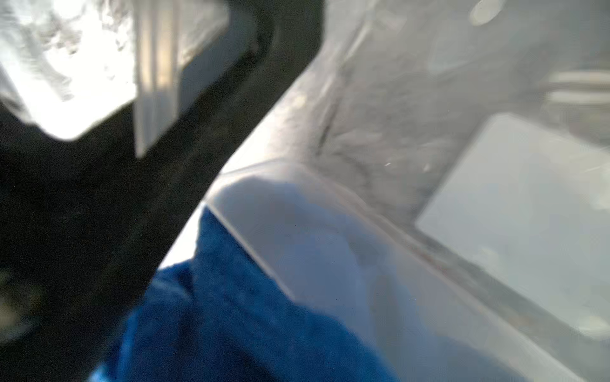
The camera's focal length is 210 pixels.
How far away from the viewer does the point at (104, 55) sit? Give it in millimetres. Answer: Relative to the camera, the point at (104, 55) sits at a depth of 134 millimetres.
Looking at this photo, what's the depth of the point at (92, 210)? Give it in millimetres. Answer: In camera coordinates, the point at (92, 210) has a depth of 48 millimetres.
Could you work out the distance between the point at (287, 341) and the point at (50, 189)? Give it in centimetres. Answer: The point at (287, 341) and the point at (50, 189) are 7.1 centimetres apart.
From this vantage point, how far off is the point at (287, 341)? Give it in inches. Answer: The range from the camera to the point at (287, 341) is 2.6 inches.
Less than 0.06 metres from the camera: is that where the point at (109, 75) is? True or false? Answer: false
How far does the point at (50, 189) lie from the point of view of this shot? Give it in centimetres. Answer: Seen from the camera, the point at (50, 189) lies at a depth of 4.9 centimetres.
